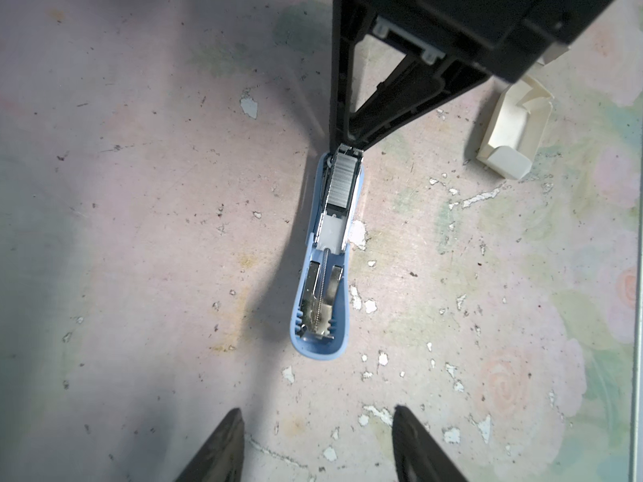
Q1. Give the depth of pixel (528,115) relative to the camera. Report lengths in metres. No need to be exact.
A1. 0.21

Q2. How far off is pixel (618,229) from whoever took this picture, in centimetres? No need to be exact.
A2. 21

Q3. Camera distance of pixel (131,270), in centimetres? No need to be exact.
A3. 14

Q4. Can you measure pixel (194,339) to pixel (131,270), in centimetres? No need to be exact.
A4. 5

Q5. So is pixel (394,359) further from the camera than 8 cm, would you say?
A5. yes

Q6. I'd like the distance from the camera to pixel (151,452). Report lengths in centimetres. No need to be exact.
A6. 13

